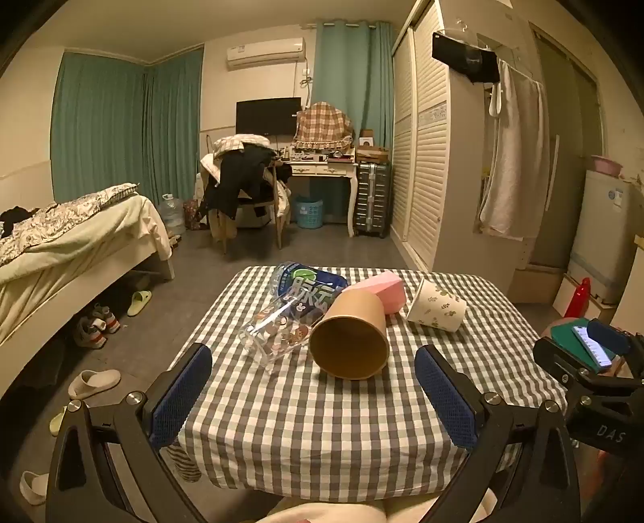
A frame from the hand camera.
Depth check: which is nearer the camera, the spot at pixel [505, 231] or the white leaf-print cup?
The white leaf-print cup.
I want to know how far the checked table seen at [330, 423] is from the camera. Use inches.
8.4 in.
What depth would a depth sensor at the camera report for the wardrobe? Use inches.
54.5 in.
How far away does the spot at pixel [134, 298] sit from the point where this was shot? Use inches.
47.6 in.
